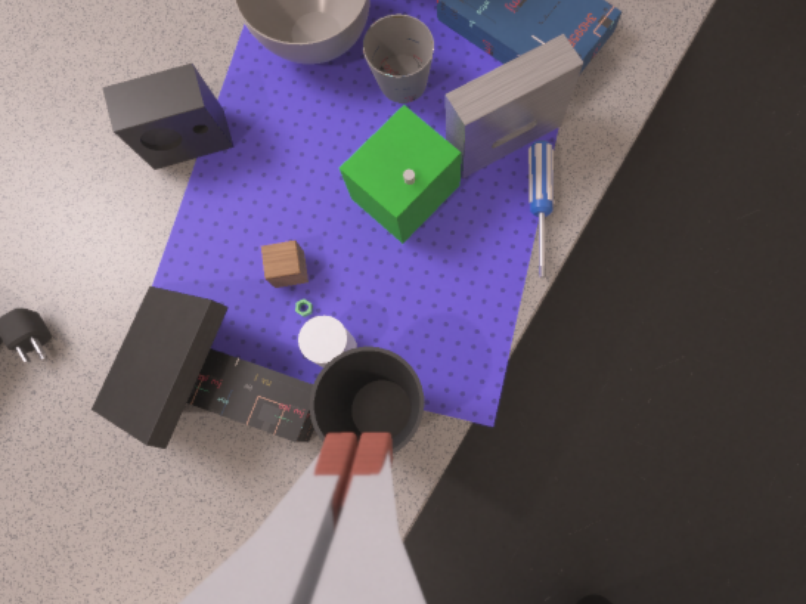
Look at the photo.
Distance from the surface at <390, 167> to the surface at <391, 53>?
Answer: approximately 14.6 cm
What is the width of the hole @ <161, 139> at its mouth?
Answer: approximately 3.2 cm
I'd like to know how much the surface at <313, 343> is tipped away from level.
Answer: approximately 0°
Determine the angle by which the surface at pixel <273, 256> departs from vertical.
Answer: approximately 90°
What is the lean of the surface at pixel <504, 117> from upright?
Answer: approximately 0°
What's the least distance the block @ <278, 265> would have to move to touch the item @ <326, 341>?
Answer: approximately 4.6 cm
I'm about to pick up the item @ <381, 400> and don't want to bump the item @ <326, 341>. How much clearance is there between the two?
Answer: approximately 1.3 cm
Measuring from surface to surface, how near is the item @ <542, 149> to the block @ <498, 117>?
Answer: approximately 0.7 cm
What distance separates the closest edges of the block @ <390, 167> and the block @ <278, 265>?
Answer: approximately 6.3 cm
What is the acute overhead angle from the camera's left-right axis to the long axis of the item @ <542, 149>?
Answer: approximately 88°
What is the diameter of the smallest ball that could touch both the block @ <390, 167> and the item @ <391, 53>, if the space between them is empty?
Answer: approximately 3.1 cm
